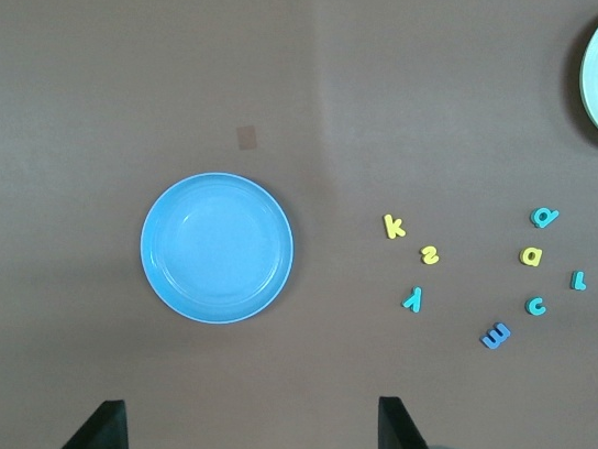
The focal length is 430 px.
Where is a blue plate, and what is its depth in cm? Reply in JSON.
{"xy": [216, 234], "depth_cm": 56.8}
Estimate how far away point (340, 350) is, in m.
0.599
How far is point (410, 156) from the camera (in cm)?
56.7
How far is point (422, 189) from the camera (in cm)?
57.3
